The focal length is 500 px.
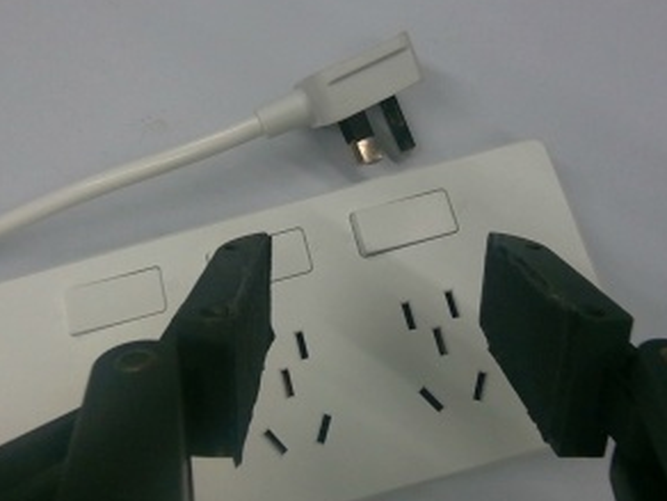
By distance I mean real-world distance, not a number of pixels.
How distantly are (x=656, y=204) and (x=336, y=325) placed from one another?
118mm

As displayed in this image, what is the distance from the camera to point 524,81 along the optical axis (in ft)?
0.593

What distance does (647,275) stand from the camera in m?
0.162

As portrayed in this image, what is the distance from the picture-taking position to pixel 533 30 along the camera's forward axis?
0.185m

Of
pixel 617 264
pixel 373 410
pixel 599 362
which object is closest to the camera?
pixel 599 362

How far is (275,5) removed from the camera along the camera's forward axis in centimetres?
19.5

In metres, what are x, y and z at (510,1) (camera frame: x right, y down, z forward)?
(0.068, -0.096, 0.188)

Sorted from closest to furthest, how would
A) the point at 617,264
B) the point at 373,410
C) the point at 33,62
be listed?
1. the point at 373,410
2. the point at 617,264
3. the point at 33,62

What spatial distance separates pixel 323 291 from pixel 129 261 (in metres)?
0.059

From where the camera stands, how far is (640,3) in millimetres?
184

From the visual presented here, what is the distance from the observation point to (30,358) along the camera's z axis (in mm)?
144

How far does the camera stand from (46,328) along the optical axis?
0.478ft

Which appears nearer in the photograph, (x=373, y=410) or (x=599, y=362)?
(x=599, y=362)

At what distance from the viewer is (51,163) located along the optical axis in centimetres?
18.6

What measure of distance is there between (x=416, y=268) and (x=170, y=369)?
0.089 meters

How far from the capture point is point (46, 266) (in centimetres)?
17.7

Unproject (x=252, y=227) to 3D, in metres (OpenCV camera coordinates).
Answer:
(-0.024, -0.007, 0.148)

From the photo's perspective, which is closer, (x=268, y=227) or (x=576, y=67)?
(x=268, y=227)

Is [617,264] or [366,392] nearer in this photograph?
[366,392]

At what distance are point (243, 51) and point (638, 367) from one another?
17.3 centimetres

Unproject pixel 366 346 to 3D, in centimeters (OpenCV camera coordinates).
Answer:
(0.9, 2.7, 13.8)

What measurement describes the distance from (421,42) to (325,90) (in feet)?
0.208

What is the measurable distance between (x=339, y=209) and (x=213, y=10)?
10.9 cm
